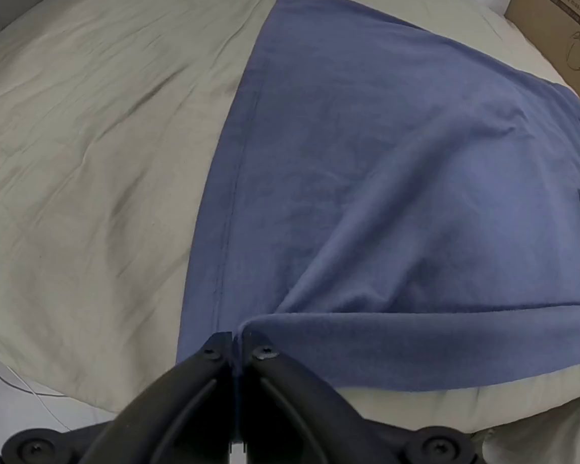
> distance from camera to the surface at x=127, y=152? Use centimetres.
17 centimetres
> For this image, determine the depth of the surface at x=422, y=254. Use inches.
6 inches
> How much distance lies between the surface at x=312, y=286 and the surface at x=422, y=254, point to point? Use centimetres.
7 centimetres
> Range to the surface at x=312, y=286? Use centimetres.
14 centimetres
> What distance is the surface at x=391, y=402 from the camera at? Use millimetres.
132 millimetres
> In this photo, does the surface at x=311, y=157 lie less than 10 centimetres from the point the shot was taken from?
No
